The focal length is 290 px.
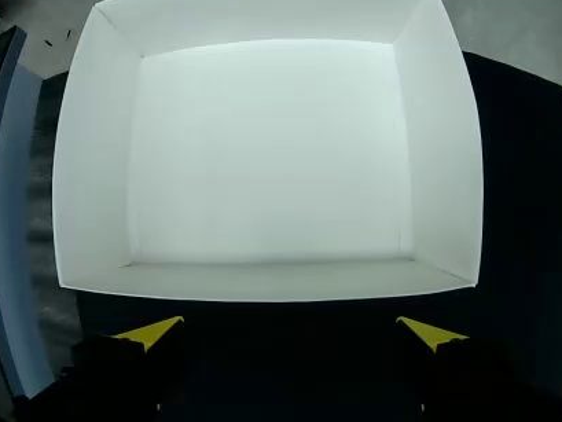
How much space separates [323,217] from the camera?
1.132ft

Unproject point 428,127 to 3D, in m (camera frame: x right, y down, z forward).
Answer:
(0.164, -0.095, 0.287)

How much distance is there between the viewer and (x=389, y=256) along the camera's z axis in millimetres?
343

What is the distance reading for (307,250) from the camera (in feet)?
1.133

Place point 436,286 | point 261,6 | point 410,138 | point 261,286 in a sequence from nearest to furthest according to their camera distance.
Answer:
point 436,286, point 261,286, point 261,6, point 410,138

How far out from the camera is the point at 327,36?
340 mm

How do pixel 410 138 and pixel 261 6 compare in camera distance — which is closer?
pixel 261 6

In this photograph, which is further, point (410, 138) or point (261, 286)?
point (410, 138)

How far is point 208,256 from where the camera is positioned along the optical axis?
0.348m

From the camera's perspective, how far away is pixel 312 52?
0.346 metres

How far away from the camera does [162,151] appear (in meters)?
0.350

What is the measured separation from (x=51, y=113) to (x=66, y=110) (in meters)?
0.236

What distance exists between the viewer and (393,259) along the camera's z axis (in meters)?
0.343

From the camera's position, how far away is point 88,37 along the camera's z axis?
8.79 inches

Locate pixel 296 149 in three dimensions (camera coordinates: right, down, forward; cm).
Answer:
(1.8, -7.5, 34.6)

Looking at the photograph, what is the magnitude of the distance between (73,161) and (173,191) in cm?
13.8

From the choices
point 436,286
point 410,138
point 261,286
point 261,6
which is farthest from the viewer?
point 410,138

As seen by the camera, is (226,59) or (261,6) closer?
(261,6)

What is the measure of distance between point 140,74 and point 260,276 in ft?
1.068

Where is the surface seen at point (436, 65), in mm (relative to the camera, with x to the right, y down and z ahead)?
(161, -154, 246)

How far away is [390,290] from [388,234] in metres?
0.138

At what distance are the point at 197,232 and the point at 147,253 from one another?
7.6 centimetres

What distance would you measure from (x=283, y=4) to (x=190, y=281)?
319 millimetres
